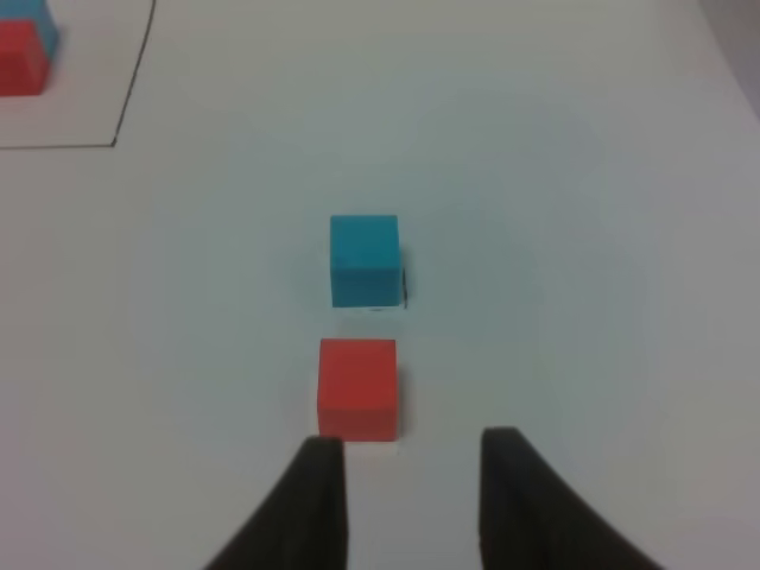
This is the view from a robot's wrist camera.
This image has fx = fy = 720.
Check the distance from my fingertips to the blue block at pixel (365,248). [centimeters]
It measures 30.4 centimeters.
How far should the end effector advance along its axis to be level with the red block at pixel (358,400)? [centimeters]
Around 21.1 centimeters forward.
